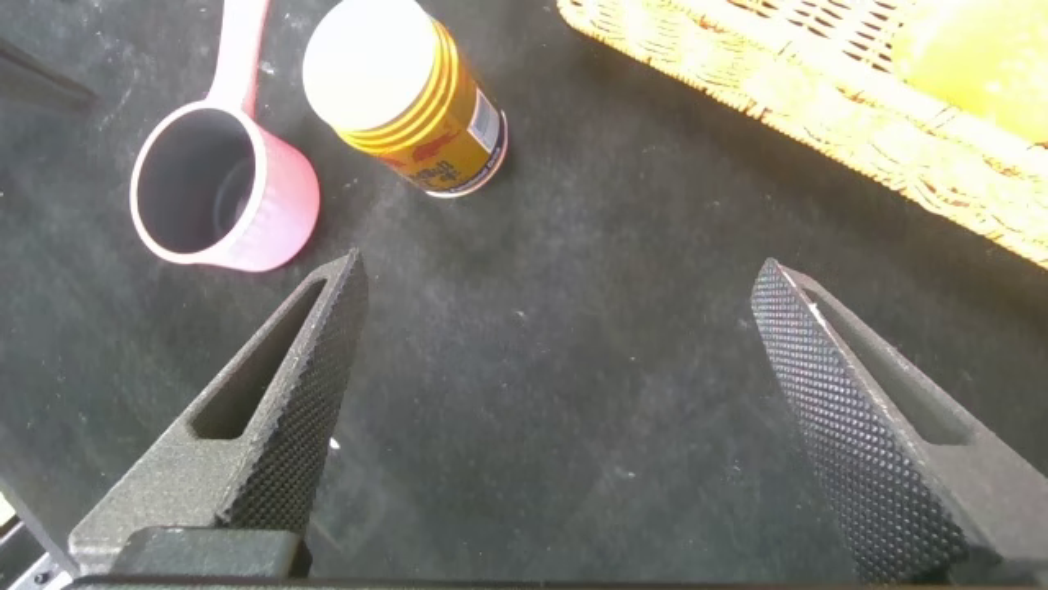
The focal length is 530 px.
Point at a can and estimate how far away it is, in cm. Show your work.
Position in the image: (395, 92)
Edges: (356, 148), (457, 48)
Size in pixels = sqrt((457 - 356)**2 + (148 - 48)**2) = 142 px
Real size ~ 6.0 cm
Distance = focal length * real size / size in pixels = 530 * 6.0 / 142 = 22.4 cm
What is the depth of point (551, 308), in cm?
27.3
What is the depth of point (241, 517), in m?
0.071
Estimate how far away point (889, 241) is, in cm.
23.1
